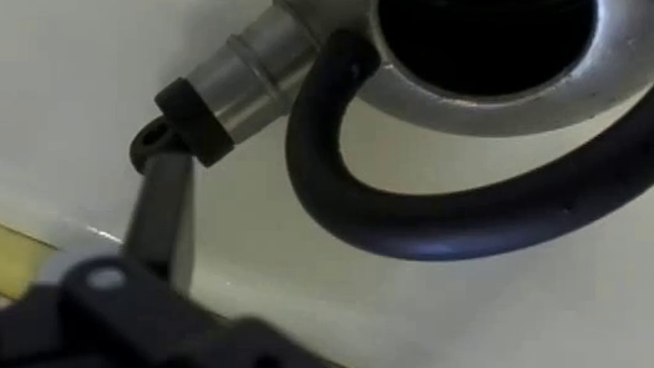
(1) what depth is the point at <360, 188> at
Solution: 0.259 m
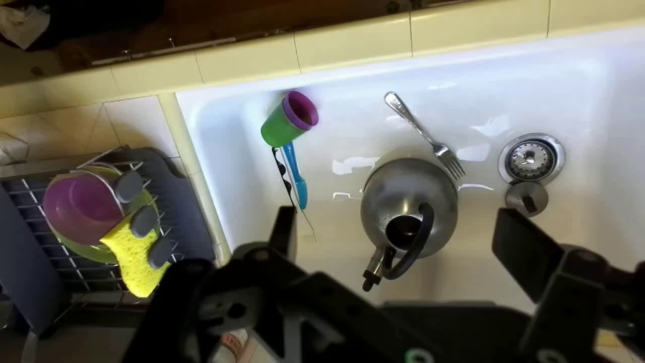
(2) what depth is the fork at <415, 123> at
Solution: 0.692 m
